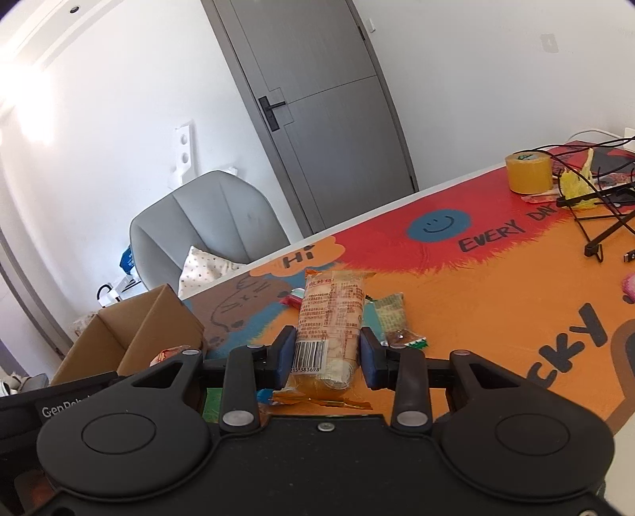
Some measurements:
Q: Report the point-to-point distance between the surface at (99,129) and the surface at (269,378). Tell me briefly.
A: Somewhere around 2.20 m.
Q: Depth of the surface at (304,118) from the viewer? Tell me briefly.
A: The depth is 1.65 m.
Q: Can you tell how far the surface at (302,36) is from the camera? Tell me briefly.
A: It's roughly 1.40 m from the lens.
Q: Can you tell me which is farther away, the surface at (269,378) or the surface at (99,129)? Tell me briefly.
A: It would be the surface at (99,129).
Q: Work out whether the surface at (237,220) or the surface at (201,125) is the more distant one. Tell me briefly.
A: The surface at (201,125) is the farther one.
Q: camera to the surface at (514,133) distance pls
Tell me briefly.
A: Approximately 0.78 m.
